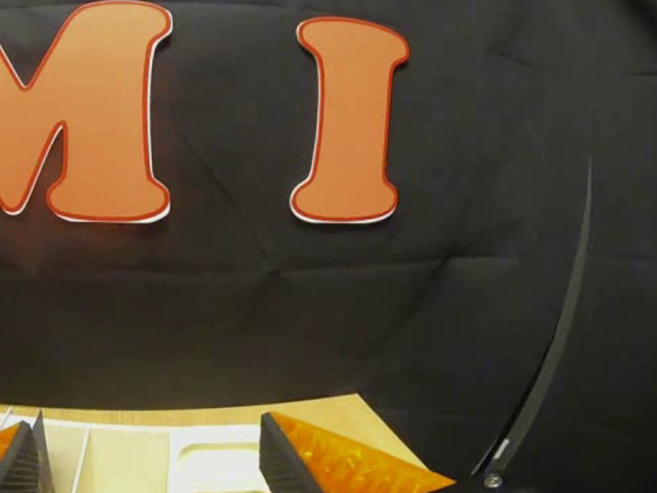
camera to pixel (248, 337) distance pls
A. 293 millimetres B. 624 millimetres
B.
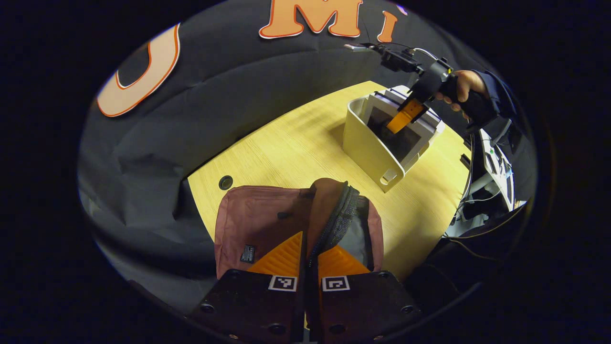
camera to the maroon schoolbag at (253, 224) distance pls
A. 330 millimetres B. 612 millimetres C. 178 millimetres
A.
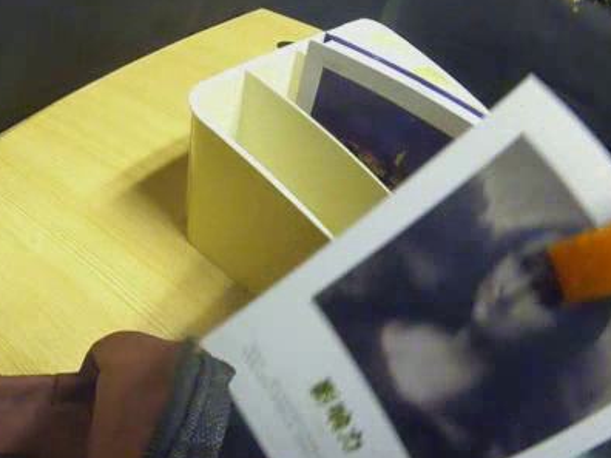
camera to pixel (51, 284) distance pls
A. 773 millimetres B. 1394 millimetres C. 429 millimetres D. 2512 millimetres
C.
